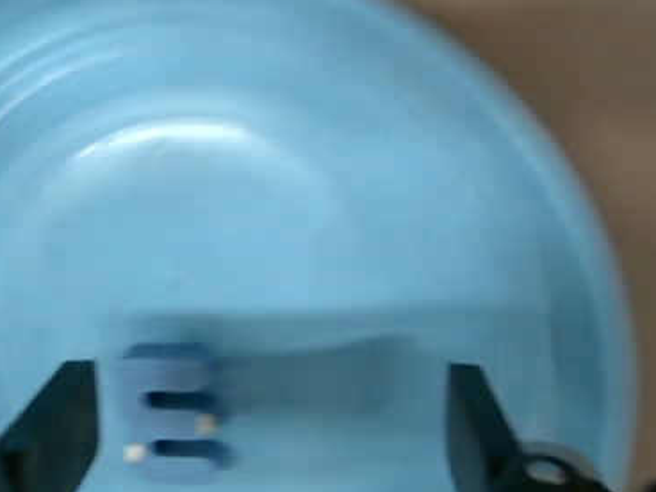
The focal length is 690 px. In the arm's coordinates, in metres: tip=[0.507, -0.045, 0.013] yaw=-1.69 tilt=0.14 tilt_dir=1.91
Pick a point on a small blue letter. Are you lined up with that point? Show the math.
Small blue letter: at (170, 412)
Going straight down, the gripper lands at: (280, 384)
Gap right in the picture ≈ -0.027 m
Gap up in the picture ≈ -0.006 m
Picture right, in the arm's axes = (cos(yaw), sin(yaw)) = (cos(-1.69), sin(-1.69)) = (-0.119, -0.993)
Picture up, in the arm's axes = (-sin(yaw), cos(yaw)) = (0.993, -0.119)
Move = gap right × picture right + gap up × picture up = -0.027 × (-0.119, -0.993) + (-0.006) × (0.993, -0.119) = (-0.003, 0.028) m
Target = tip + move = (0.507, -0.045) + (-0.003, 0.028) = (0.504, -0.017) m
Distance to move = √((-0.003)² + 0.028²) = 0.028 m
Lined up (within 0.02 m)? 0.028 ≥ 0.02, so no
